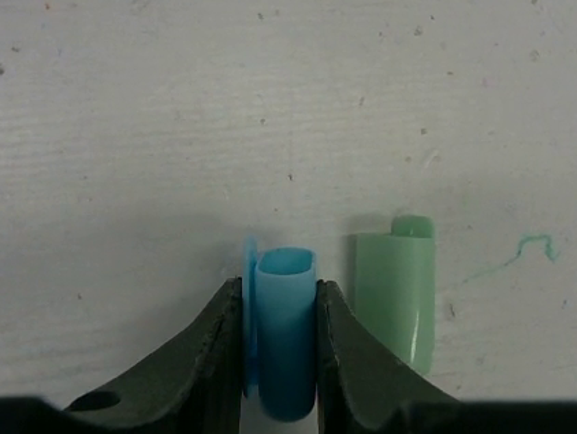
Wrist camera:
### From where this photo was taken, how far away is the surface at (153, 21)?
0.147 m

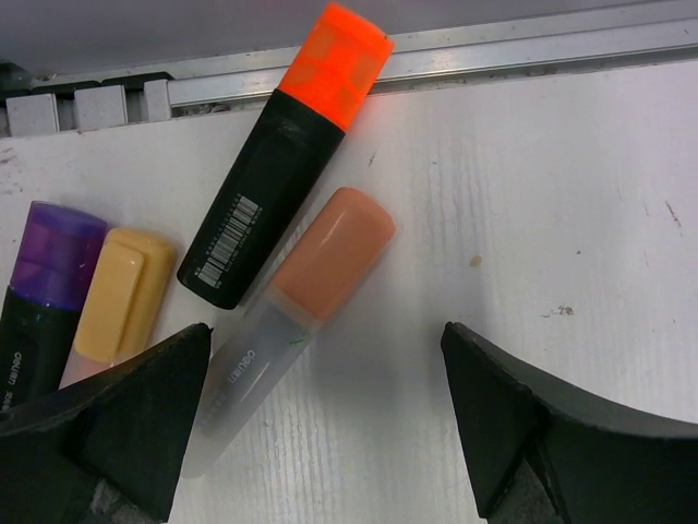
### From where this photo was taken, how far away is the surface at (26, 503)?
0.063 m

